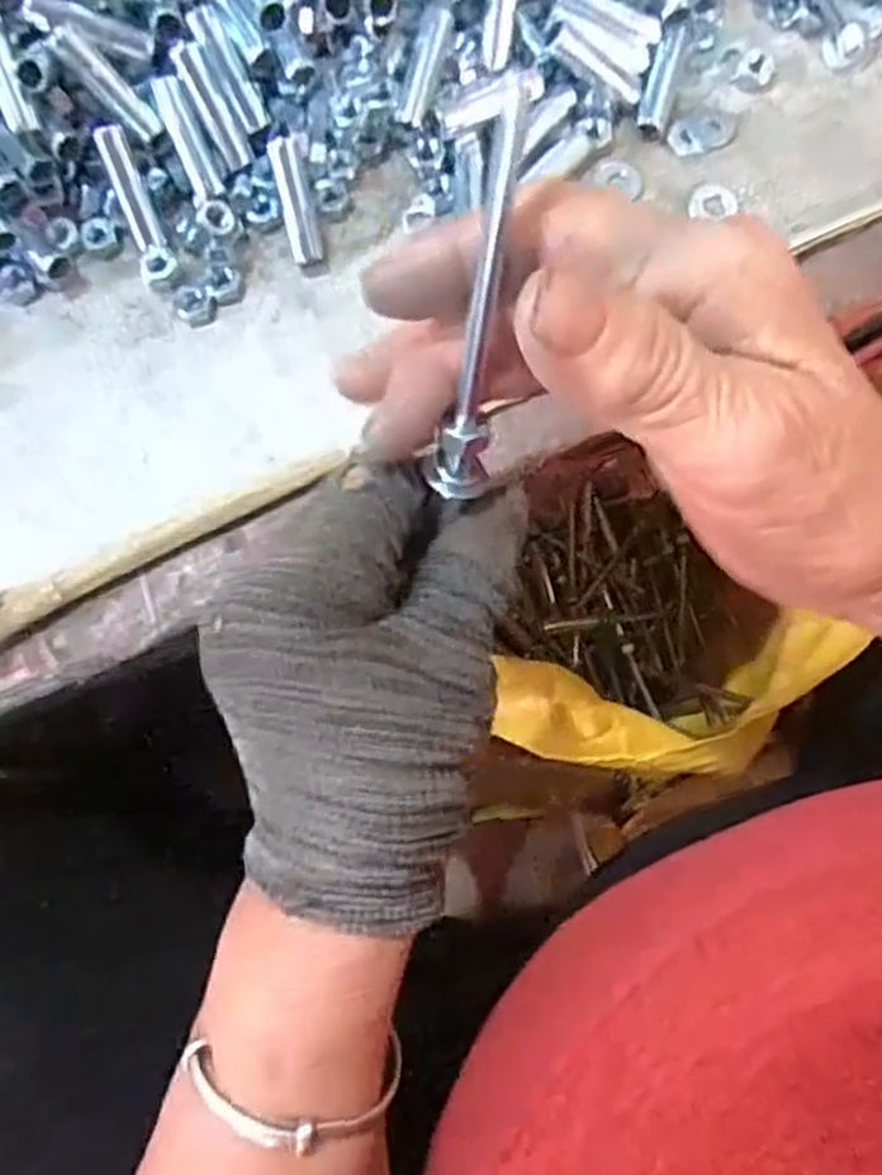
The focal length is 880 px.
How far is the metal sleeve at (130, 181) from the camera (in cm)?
32.3
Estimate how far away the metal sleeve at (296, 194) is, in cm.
32.7
